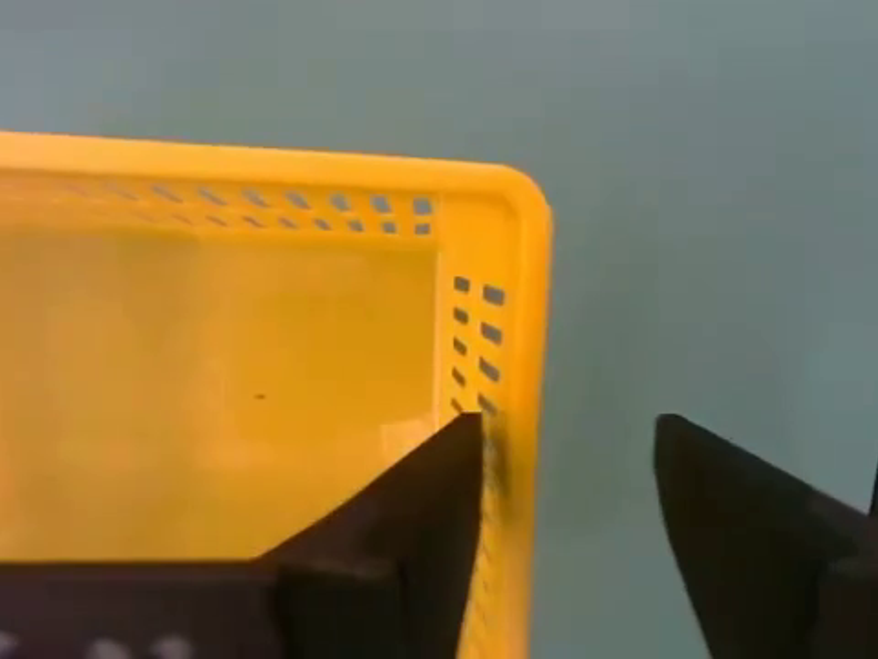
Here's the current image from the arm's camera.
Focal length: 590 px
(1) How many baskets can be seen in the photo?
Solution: One
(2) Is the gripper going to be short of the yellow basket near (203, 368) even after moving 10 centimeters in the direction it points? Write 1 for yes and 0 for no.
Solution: 0
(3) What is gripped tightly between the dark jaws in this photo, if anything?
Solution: Nothing
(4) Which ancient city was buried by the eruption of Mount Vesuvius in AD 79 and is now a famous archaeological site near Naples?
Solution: The city was Pompeii.
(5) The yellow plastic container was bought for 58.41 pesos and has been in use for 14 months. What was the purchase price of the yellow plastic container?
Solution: The yellow plastic container was bought for 58.41 pesos.
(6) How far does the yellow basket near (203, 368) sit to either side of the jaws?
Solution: 9.1 centimeters to the left
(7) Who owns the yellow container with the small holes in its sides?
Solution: Can't tell from the photo
